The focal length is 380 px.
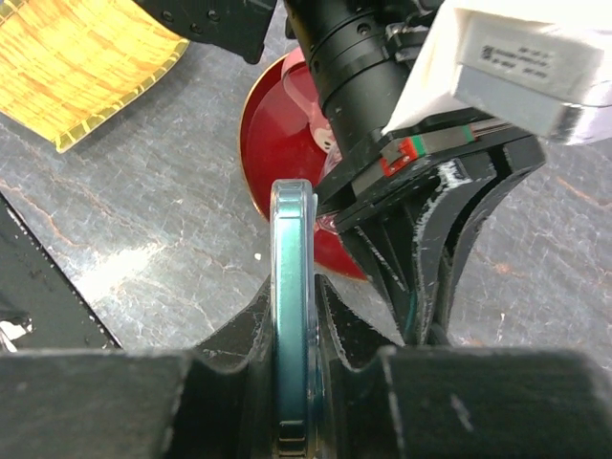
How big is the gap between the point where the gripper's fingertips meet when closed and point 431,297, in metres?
0.08

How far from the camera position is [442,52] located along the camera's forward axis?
0.10m

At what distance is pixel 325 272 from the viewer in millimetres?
396

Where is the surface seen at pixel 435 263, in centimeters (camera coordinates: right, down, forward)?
(6.1, 1.5, 17.4)

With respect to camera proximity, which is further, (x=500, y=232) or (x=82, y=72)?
(x=500, y=232)

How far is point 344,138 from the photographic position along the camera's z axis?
0.573ft

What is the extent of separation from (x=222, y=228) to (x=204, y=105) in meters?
0.15

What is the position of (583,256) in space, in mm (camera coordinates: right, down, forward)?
(360, 34, 476)

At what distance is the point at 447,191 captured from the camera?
13.1 cm

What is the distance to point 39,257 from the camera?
342 mm

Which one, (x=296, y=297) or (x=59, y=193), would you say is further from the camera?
(x=59, y=193)

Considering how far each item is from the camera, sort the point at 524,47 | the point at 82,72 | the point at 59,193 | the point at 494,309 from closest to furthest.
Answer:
the point at 524,47 < the point at 59,193 < the point at 82,72 < the point at 494,309

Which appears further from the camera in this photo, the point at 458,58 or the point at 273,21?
the point at 273,21

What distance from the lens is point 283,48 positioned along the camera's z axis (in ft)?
1.53

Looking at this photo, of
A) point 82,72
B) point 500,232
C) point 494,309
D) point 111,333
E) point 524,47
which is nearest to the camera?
point 524,47

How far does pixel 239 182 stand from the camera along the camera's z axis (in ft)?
1.33

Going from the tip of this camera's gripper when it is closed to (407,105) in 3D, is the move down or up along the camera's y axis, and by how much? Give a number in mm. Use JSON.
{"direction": "up", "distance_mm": 62}

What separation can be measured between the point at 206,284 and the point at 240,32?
0.25m

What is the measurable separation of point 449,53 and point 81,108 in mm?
375

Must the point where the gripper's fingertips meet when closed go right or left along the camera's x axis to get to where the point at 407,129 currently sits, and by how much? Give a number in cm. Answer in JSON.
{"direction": "right", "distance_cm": 3.9}

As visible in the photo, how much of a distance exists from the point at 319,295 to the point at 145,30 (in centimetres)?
43.1

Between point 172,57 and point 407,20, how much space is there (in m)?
0.30

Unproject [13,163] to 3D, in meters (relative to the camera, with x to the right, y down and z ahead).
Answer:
(-0.283, -0.066, 0.361)

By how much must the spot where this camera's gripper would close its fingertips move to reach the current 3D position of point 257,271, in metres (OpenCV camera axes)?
(-0.045, 0.021, 0.233)

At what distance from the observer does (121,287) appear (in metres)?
0.35

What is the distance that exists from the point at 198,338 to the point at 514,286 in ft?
1.19

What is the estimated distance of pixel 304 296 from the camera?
0.319 feet
